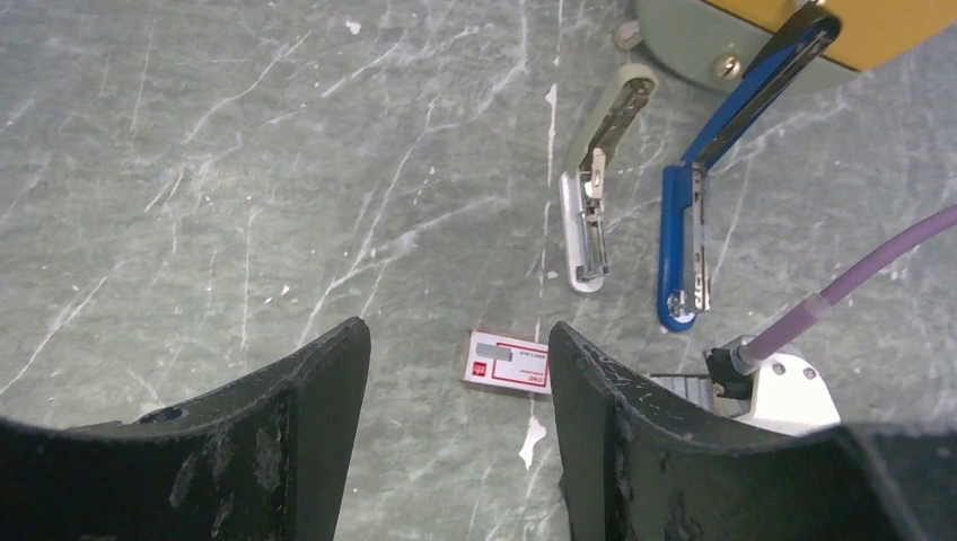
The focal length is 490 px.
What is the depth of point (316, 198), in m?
0.361
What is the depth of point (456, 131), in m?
0.404
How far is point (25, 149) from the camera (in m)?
0.315
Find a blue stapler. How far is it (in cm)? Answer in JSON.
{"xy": [799, 42], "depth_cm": 33.6}
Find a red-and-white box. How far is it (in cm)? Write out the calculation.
Pixel: (507, 363)
Endpoints: (506, 387), (515, 339)
Span in pixels = √((515 - 506)² + (387 - 339)²) = 49 px
True span ≈ 3.6 cm
Distance from the camera = focal length × true span / span in pixels = 490 × 3.6 / 49 = 36.0 cm
